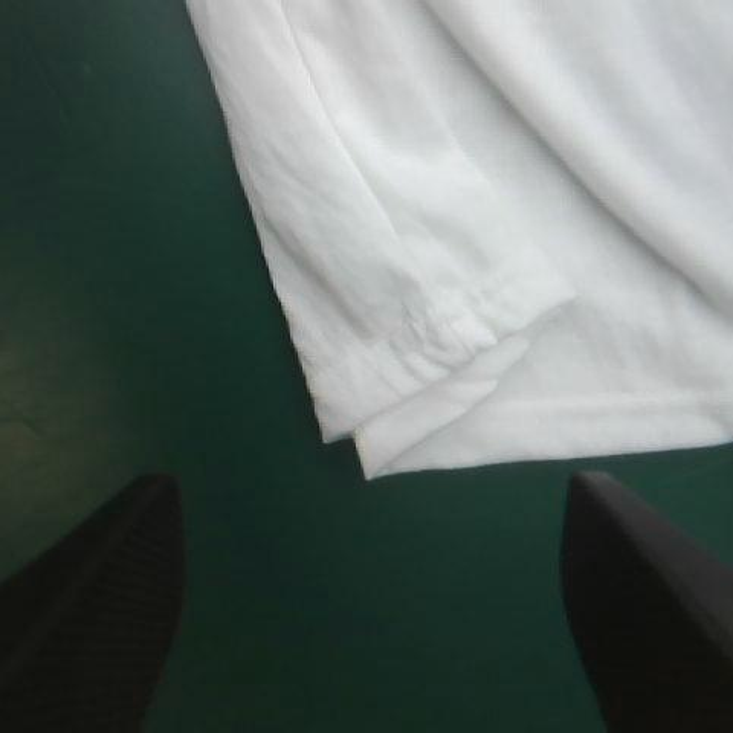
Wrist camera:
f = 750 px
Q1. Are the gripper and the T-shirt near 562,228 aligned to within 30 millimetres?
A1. No

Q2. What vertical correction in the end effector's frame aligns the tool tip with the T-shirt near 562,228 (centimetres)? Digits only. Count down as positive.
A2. -2.1

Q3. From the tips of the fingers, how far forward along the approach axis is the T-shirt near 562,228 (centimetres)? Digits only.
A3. 11.5

